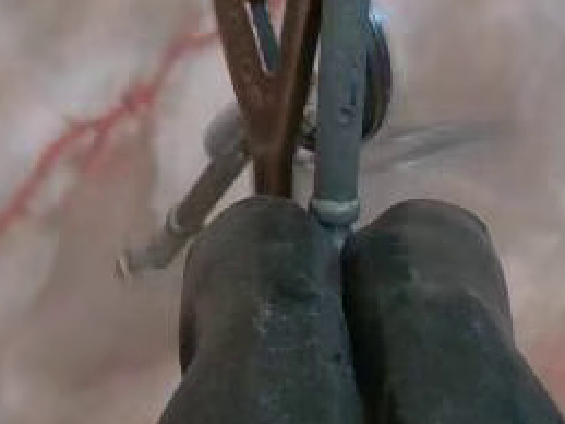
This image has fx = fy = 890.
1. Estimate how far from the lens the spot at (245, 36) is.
11.4 centimetres
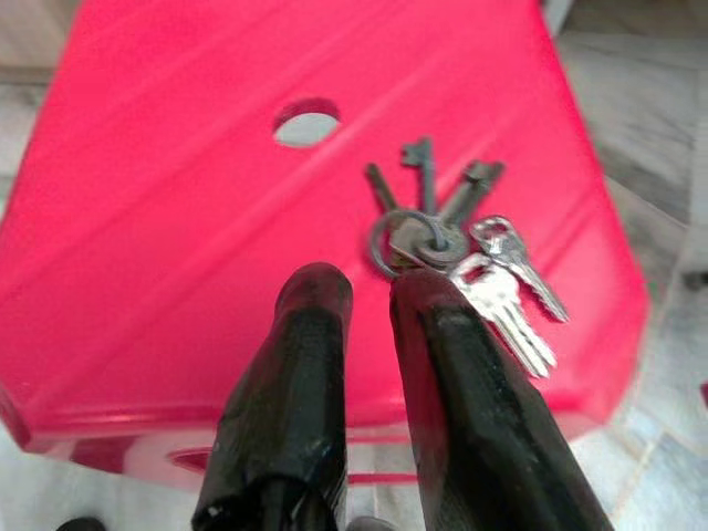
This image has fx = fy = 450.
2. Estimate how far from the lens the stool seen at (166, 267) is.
17.9 centimetres
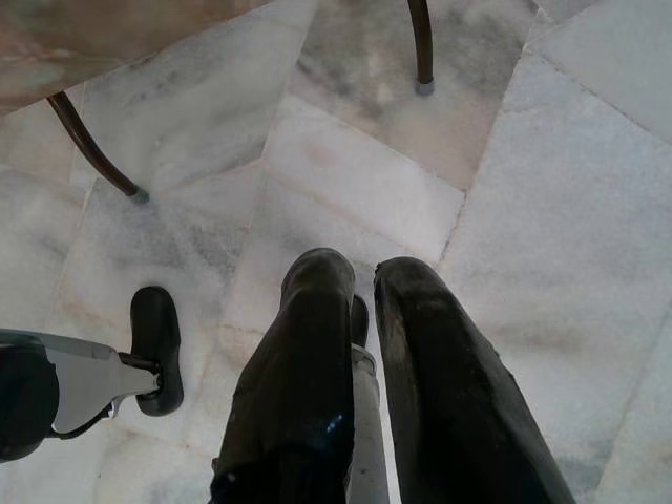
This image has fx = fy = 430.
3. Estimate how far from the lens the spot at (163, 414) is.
62.1 centimetres
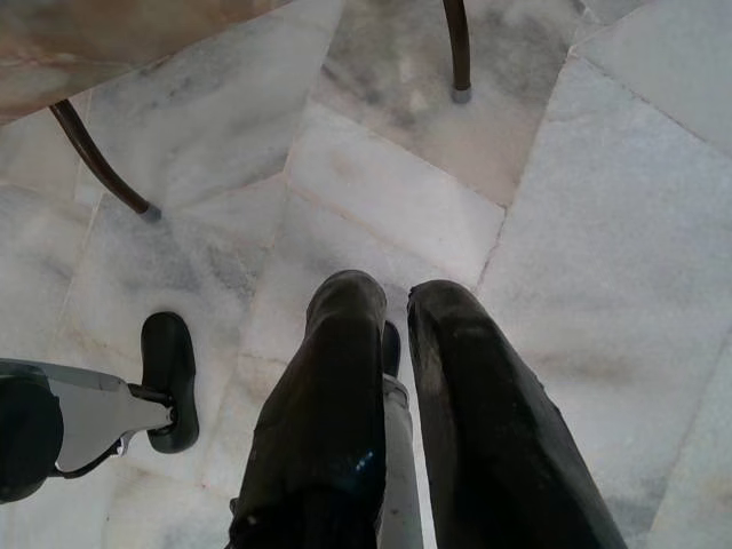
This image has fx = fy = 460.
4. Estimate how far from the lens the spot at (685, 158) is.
62.1 centimetres
